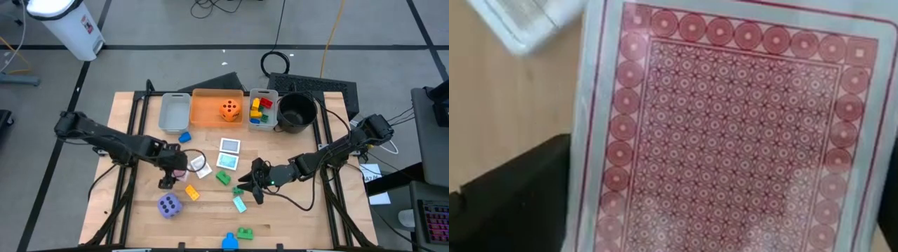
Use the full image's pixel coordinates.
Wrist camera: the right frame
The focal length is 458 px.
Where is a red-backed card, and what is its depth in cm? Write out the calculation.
Pixel: (742, 147)
Edge pixels: (573, 133), (885, 175)
Apparent size = sqrt((885 - 573)**2 + (175 - 133)**2) = 315 px
Real size ~ 6.4 cm
Distance = focal length * real size / apparent size = 458 * 6.4 / 315 = 9.3 cm
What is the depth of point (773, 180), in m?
0.092
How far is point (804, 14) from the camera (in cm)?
8.7
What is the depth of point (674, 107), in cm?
9.1
